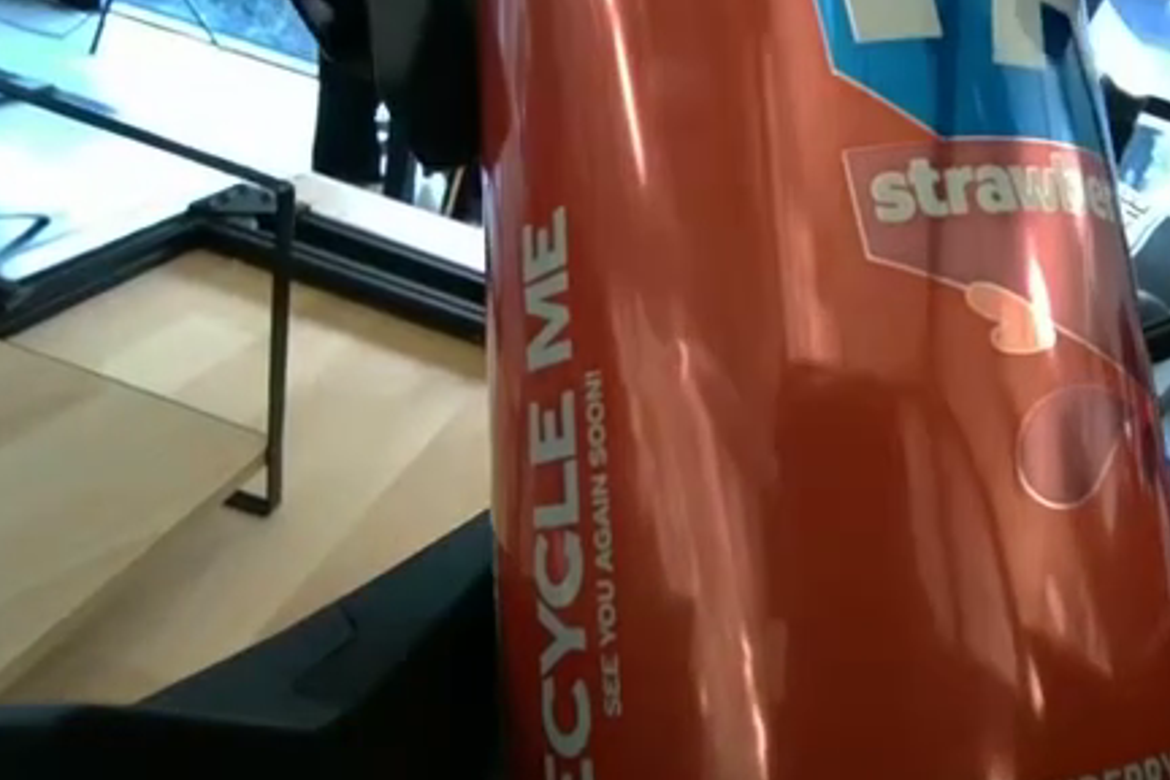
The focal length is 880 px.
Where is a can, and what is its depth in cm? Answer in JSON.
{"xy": [851, 626], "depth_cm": 6.3}
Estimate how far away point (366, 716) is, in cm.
6.3
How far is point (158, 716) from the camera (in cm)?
4.4
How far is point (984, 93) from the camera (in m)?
0.073
